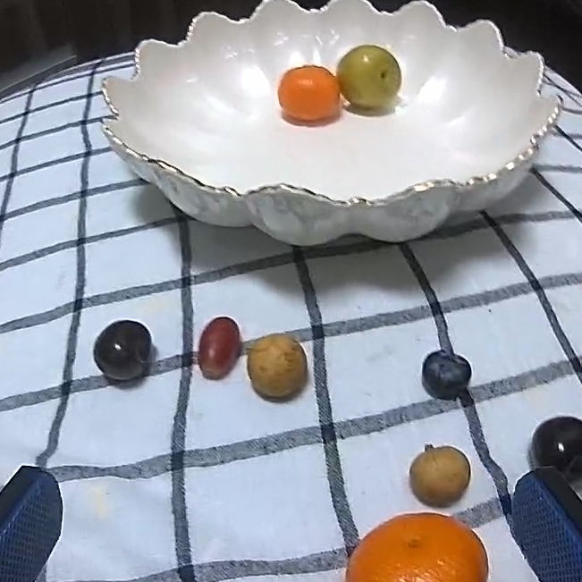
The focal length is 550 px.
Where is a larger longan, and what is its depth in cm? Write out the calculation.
Position in the image: (278, 366)
Edges: (274, 334), (279, 401)
Size in the image = √((279 - 274)² + (401 - 334)²) = 67 px
Physical size ≈ 2.8 cm
Distance from the camera = focal length × physical size / size in the image = 550 × 2.8 / 67 = 23.0 cm
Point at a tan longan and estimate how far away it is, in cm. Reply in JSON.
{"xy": [439, 474], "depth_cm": 19.0}
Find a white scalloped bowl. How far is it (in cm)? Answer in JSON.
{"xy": [205, 155], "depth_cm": 35.4}
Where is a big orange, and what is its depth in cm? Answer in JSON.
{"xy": [417, 577], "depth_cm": 14.9}
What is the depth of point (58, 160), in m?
0.375
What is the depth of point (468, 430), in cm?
21.9
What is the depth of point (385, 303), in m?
0.271
